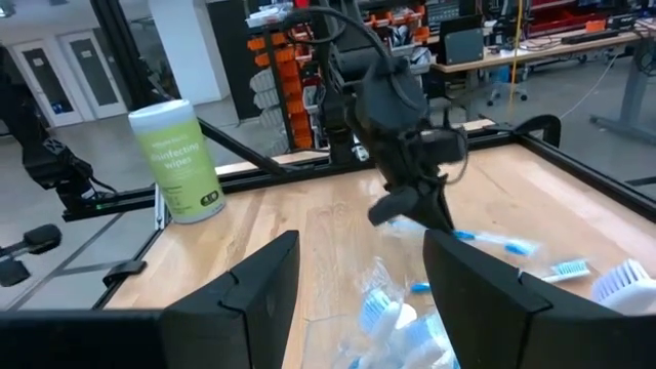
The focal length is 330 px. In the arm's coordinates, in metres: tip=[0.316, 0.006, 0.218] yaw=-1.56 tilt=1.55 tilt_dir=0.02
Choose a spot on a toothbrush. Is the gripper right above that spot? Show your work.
Toothbrush: pixel (625, 287)
Where the gripper would land: below the picture
Gap right in the picture ≈ 0.103 m
Gap up in the picture ≈ 0.015 m
Picture right, in the arm's axes = (cos(yaw), sin(yaw)) = (cos(-1.56), sin(-1.56)) = (0.011, -1.000)
Picture up, in the arm's axes = (-sin(yaw), cos(yaw)) = (1.000, 0.011)
Move = gap right × picture right + gap up × picture up = 0.103 × (0.011, -1.000) + 0.015 × (1.000, 0.011) = (0.016, -0.103) m
Target = tip + move = (0.316, 0.006) + (0.016, -0.103) = (0.332, -0.097) m
Length of the move = √(0.016² + (-0.103)²) = 0.104 m
Lined up (within 0.02 m)? 0.104 ≥ 0.02, so no
